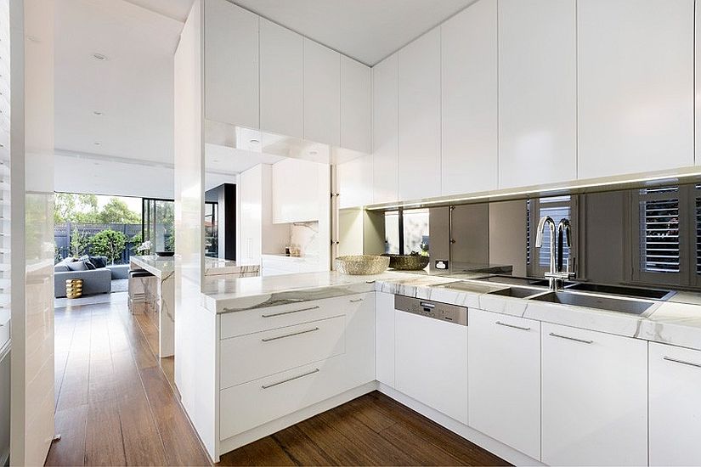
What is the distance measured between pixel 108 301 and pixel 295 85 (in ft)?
19.8

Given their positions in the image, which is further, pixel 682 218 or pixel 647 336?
pixel 682 218

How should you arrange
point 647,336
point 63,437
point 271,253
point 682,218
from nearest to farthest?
point 647,336 < point 682,218 < point 63,437 < point 271,253

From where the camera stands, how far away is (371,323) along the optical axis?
7.73 ft

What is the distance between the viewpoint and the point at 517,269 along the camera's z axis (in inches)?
87.9

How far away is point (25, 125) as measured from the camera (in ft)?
4.28

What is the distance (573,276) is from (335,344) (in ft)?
4.95

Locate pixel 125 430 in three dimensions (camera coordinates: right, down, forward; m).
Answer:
(-1.35, 1.18, 1.97)

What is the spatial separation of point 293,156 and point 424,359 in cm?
196

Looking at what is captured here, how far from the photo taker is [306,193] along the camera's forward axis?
16.1 feet

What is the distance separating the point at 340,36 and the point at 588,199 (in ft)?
6.52

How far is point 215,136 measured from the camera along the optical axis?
2254 millimetres

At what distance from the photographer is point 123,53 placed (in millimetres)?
2561

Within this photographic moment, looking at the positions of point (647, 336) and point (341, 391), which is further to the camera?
point (341, 391)

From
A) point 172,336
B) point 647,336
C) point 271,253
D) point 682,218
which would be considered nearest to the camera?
point 647,336

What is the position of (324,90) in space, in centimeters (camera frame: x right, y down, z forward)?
(-20, -110, 253)

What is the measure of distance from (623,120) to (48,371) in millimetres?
3059

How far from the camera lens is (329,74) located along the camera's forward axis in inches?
101

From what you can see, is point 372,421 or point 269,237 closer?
point 372,421

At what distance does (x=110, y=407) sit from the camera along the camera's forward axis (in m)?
2.24

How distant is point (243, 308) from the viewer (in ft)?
5.72

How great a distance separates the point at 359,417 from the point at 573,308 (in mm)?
1413

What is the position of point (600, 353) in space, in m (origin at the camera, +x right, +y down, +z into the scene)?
(1.02, 0.49, 1.35)
